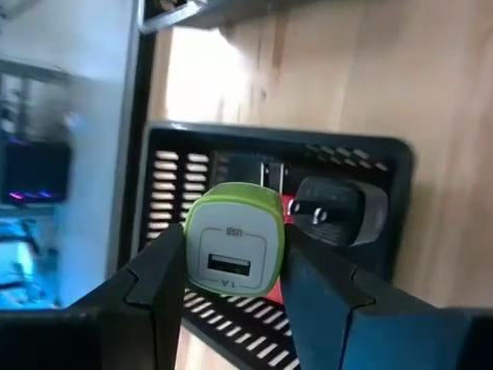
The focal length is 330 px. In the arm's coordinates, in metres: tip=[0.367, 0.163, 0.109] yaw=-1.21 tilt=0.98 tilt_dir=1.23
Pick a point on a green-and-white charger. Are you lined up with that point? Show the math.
Green-and-white charger: at (234, 244)
Spot straight below the gripper: (233, 245)
Offset right in the picture ≈ 0.012 m
Offset up in the picture ≈ 0.000 m
Picture right, in the arm's axes = (cos(yaw), sin(yaw)) = (cos(-1.21), sin(-1.21)) = (0.353, -0.936)
Picture up, in the arm's axes = (-sin(yaw), cos(yaw)) = (0.936, 0.353)
Move = offset right × picture right + offset up × picture up = 0.012 × (0.353, -0.936) + 0.000 × (0.936, 0.353) = (0.004, -0.011) m
New position = tip + move = (0.367, 0.163) + (0.004, -0.011) = (0.371, 0.152) m
Distance to move = √(0.004² + (-0.011)²) = 0.012 m
Lined up (within 0.02 m)? 0.012 < 0.02, so yes
